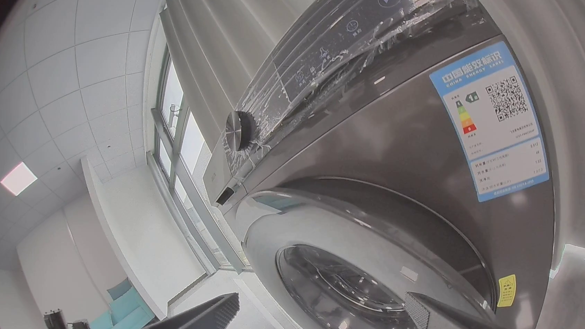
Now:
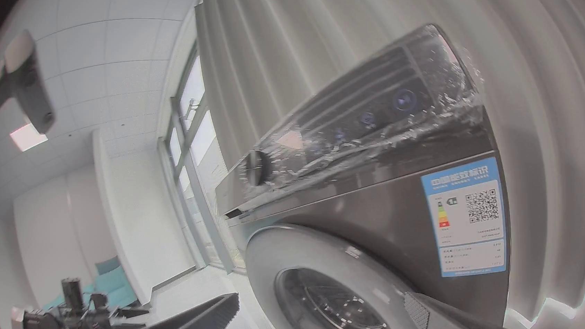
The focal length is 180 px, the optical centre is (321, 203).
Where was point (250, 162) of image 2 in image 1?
[231, 125]
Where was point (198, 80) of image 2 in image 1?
[175, 85]
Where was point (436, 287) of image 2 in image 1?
[473, 218]
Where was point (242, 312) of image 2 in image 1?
[258, 308]
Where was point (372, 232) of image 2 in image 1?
[383, 164]
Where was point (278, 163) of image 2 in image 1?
[260, 115]
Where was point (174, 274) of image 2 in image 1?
[186, 284]
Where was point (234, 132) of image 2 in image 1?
[219, 125]
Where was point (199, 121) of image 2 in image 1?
[183, 125]
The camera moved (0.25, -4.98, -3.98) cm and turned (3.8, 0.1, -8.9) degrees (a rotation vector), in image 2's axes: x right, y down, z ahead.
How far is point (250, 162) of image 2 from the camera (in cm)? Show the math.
Match in image 1: (231, 125)
Lens distortion: too large to triangulate
Depth by eye ≈ 28.9 cm
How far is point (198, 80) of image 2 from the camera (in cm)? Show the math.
Match in image 1: (175, 85)
Lens distortion: too large to triangulate
Depth by eye ≈ 158.9 cm
